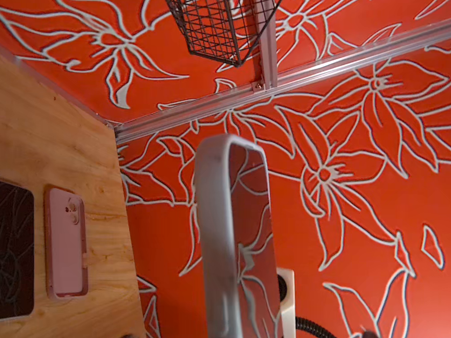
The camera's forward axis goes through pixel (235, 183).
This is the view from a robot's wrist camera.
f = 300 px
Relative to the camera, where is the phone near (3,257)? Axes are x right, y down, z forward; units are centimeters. (-26.9, 8.5, 34.0)
